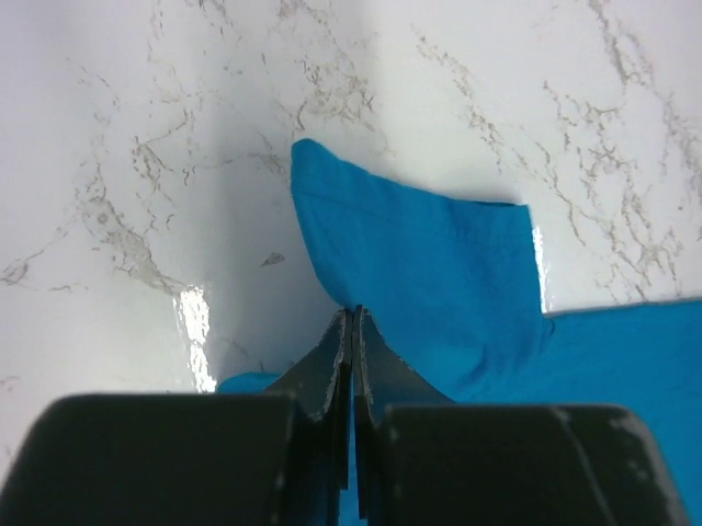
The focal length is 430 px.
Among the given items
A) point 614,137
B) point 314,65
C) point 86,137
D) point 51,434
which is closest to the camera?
point 51,434

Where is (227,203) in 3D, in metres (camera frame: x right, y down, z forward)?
(-0.061, -0.029, 0.203)

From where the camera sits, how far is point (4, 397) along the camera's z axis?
19.0 centimetres

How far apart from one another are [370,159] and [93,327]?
0.153 m

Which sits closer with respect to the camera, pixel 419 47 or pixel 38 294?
pixel 38 294

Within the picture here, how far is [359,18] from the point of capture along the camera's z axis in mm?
208

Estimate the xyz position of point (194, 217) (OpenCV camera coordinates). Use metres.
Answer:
(-0.076, -0.022, 0.200)

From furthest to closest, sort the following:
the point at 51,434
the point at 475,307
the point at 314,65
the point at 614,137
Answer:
the point at 614,137, the point at 475,307, the point at 314,65, the point at 51,434

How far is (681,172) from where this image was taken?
0.886ft

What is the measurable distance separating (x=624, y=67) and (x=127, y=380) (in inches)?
12.60

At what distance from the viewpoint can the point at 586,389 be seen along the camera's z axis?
0.876 ft

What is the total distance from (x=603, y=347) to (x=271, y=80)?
24.9 centimetres

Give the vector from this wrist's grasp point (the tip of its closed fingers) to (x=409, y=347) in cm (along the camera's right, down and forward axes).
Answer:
(2.9, 2.4, 7.4)

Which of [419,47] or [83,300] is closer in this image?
[83,300]

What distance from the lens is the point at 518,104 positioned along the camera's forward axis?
23.5 centimetres

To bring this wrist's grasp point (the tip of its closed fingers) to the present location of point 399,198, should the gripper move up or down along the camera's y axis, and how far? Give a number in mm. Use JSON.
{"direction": "up", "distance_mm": 52}

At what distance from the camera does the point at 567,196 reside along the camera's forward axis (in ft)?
0.823

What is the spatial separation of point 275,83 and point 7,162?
119mm

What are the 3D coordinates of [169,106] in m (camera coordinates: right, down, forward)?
(-0.084, -0.071, 0.192)

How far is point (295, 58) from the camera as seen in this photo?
203mm

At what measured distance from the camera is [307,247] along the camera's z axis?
206 millimetres

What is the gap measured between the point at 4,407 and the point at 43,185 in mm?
101

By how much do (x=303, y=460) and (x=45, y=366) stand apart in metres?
0.198

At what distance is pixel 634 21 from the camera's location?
24.7 centimetres

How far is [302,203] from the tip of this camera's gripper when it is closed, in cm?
7.5

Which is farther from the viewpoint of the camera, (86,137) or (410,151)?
(410,151)

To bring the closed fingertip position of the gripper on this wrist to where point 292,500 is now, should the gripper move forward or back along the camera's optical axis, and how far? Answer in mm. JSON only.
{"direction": "back", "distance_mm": 105}
